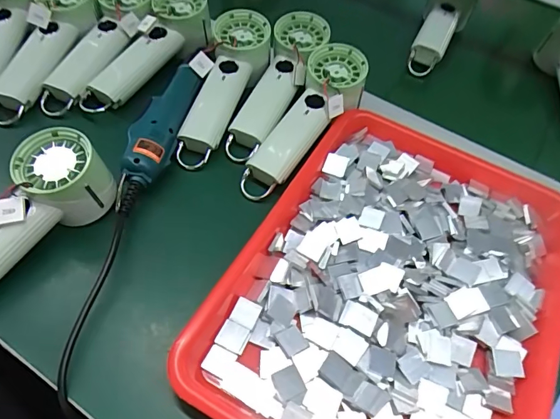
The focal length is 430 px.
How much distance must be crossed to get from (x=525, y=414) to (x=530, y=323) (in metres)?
0.070

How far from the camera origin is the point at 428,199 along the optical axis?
411mm

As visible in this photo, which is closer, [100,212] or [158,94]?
[100,212]

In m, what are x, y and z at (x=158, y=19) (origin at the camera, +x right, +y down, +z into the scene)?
(-0.136, -0.212, 0.474)

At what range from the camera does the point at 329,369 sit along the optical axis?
1.014 ft

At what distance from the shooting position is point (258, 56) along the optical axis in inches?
18.44

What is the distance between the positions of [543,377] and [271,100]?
1.142 feet

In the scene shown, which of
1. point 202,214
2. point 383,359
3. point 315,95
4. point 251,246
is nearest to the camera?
point 383,359

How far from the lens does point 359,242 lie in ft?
1.230

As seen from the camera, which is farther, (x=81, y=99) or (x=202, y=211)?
(x=81, y=99)

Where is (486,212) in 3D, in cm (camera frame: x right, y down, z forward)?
(20.2, 0.3, 41.7)

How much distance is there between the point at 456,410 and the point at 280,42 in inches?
15.58

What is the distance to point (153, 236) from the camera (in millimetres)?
373

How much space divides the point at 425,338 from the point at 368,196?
0.136 metres

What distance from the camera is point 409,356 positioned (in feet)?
1.060

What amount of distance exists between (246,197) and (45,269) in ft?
0.597

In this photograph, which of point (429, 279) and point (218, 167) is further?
point (218, 167)

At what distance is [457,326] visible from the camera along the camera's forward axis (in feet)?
1.108

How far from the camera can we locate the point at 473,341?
0.329 m

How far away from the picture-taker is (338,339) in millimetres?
324

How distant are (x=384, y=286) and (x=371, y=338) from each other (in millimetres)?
43

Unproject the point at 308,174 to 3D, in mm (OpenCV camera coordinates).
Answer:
(27, -33, 407)

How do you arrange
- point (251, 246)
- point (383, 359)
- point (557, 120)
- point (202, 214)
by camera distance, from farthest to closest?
point (557, 120) → point (202, 214) → point (251, 246) → point (383, 359)
